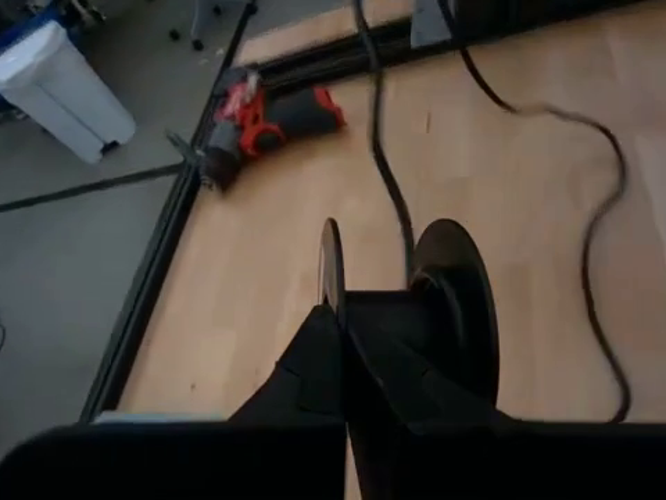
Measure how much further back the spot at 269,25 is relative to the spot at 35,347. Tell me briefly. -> The spot at 269,25 is farther from the camera than the spot at 35,347 by 0.7 m.
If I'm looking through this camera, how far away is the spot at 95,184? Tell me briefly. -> Seen from the camera, the spot at 95,184 lies at a depth of 2.4 m.
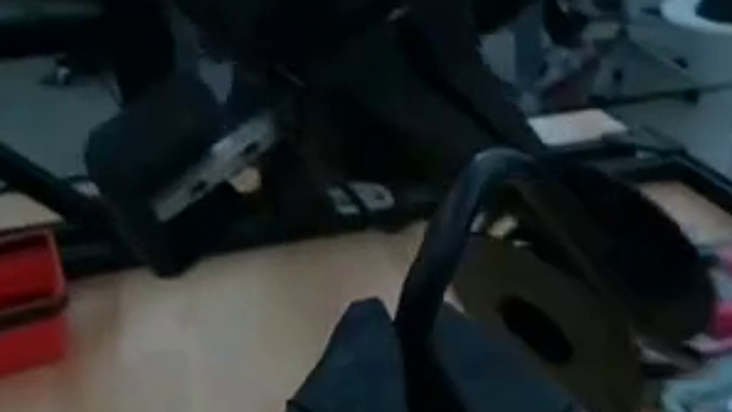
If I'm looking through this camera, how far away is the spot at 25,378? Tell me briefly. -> Seen from the camera, the spot at 25,378 lies at a depth of 0.5 m.
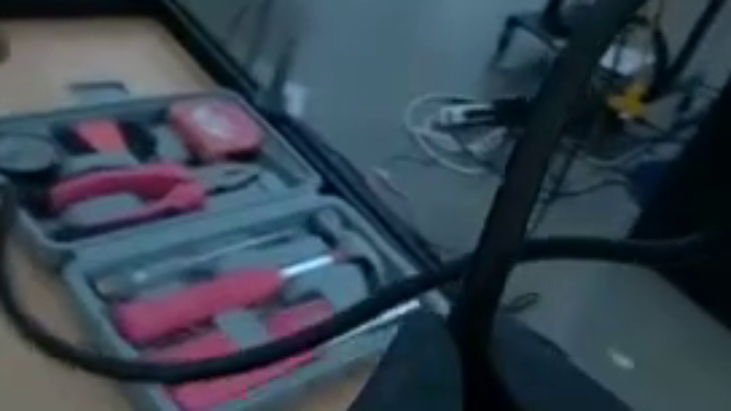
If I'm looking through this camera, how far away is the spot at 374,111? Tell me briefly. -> Seen from the camera, the spot at 374,111 lies at a depth of 2.5 m.
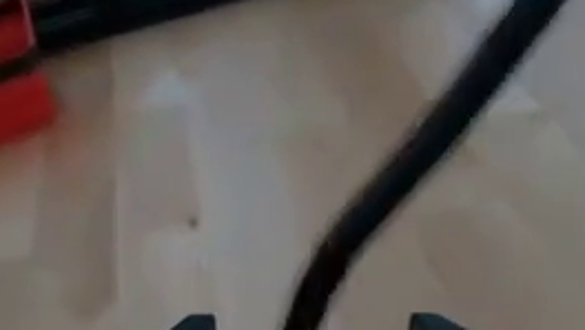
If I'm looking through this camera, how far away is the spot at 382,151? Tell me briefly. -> Seen from the camera, the spot at 382,151 lies at a depth of 0.4 m.
